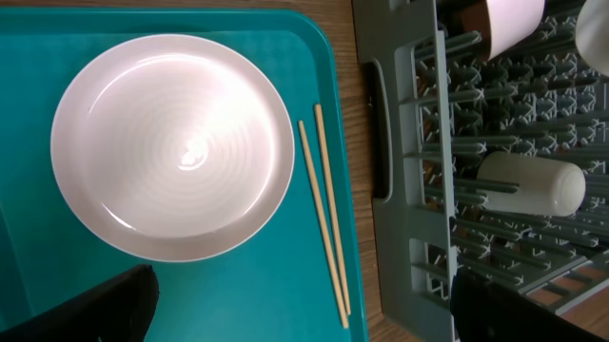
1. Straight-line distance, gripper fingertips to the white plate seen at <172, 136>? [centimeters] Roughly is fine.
~21cm
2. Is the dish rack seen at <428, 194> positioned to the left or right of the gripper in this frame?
Right
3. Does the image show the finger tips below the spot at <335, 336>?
Nope
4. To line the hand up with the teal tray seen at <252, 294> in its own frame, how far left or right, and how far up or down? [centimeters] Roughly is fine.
5cm left / 17cm down
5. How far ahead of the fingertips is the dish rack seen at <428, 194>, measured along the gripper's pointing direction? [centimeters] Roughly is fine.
~19cm
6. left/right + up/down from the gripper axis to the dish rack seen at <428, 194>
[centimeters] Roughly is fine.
12cm right / 8cm down
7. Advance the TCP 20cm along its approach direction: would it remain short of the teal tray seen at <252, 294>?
Nope
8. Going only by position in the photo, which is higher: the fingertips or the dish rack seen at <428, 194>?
The dish rack seen at <428, 194>
